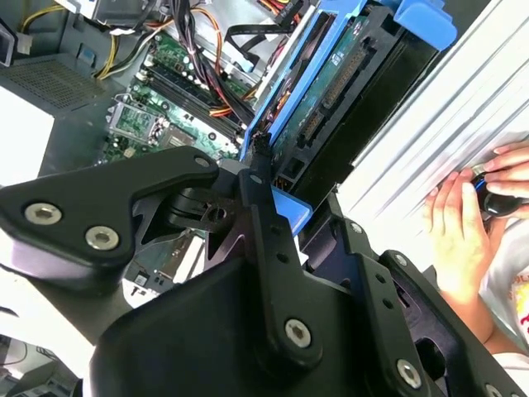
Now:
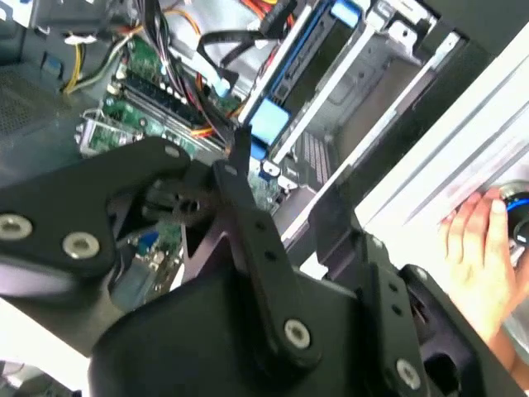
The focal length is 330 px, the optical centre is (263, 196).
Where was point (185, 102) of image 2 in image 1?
[204, 87]
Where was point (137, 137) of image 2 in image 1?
[159, 119]
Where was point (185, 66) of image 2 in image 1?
[205, 56]
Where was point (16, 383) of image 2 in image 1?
[17, 375]
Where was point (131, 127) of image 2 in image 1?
[154, 110]
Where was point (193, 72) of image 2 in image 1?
[211, 61]
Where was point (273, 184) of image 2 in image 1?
hidden
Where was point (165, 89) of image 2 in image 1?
[186, 76]
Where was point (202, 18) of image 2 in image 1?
[220, 16]
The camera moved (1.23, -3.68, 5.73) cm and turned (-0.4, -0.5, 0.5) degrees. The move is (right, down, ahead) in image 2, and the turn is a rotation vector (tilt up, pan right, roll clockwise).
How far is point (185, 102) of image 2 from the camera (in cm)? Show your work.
In image 1: (204, 87)
Lens distortion: small
Corrected for the turn = (204, 87) rotated by (0.4, 0.5, -0.5) degrees = (206, 85)
Shift in x = 206 − 185 = 21 px
Pixels from centre = 206 − 263 = -57 px
Depth = (focal length × move right − pixels from centre × move ahead) / shift = (330 × 1.23 − (-57) × 5.73) / 21 = (405.9 − (-326.61)) / 21 = 732.51 / 21 = 34.9 cm
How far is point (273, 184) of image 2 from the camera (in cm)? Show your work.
In image 1: hidden, so can't triangulate
Depth ≈ 40.8 cm
